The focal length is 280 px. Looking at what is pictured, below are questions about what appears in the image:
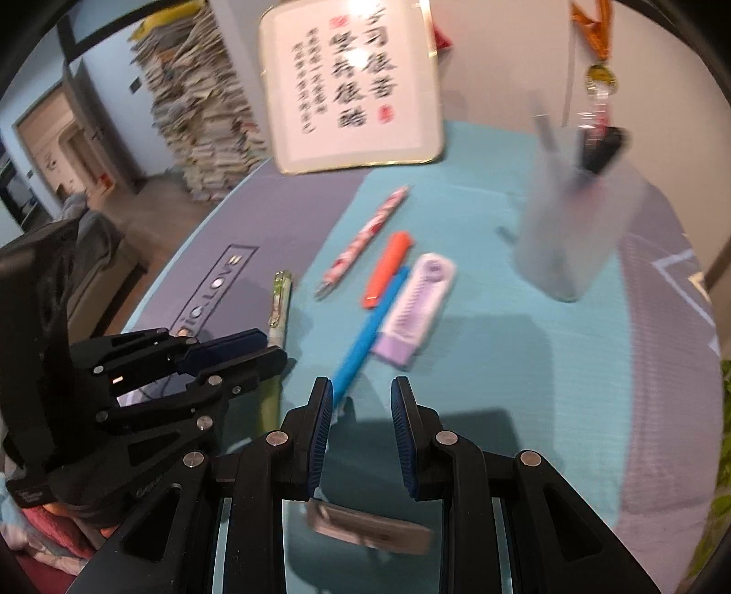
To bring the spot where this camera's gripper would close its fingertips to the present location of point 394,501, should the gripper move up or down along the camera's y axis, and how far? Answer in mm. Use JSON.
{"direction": "down", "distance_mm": 60}

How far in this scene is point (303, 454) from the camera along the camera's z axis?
0.243 ft

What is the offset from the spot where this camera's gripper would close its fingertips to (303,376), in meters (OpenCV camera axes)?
(-0.038, 0.003, 0.037)

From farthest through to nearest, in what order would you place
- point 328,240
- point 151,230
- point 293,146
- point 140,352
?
point 151,230 → point 293,146 → point 328,240 → point 140,352

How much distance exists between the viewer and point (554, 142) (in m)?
0.100

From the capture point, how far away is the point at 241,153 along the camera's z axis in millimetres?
899

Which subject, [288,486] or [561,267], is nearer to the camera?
[288,486]

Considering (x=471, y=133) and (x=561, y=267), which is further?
(x=471, y=133)

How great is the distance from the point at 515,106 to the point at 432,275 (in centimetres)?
50.4

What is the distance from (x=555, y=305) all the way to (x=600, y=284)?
0.054 m

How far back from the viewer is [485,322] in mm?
164

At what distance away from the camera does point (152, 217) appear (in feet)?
5.009

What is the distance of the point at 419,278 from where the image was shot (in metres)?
0.169

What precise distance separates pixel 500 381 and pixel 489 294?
0.198ft

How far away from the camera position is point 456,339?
16.2 centimetres

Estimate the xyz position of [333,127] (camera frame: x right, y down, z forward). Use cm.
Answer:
(-3.2, -19.9, 25.6)

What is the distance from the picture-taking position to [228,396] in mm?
121

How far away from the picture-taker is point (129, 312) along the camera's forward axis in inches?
40.37

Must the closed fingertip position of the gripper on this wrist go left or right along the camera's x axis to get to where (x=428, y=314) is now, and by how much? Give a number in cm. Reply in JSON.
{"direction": "right", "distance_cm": 3.6}

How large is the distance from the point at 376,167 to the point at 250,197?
149 millimetres

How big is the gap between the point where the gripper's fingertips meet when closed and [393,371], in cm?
3.3

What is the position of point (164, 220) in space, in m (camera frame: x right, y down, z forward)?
(-1.299, -0.594, 1.427)

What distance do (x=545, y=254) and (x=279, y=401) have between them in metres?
0.189

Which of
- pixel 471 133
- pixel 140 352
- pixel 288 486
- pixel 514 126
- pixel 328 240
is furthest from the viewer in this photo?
pixel 514 126

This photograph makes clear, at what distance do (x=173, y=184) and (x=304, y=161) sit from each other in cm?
225.9

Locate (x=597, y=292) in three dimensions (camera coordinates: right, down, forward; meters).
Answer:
(0.175, -0.015, 0.156)
